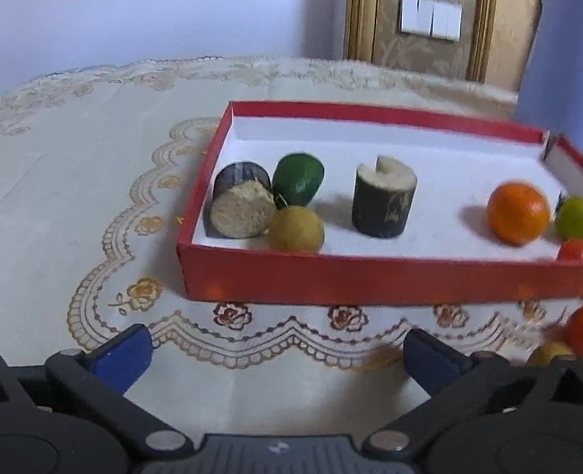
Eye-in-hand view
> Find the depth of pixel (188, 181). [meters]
0.253 meters.
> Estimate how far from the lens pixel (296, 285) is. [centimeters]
16.2 centimeters.
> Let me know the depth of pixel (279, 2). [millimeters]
777 millimeters.
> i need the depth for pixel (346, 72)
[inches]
20.8 inches.
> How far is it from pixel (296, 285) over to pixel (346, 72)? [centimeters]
46.0 centimeters.
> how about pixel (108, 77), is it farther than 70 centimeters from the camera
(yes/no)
No.
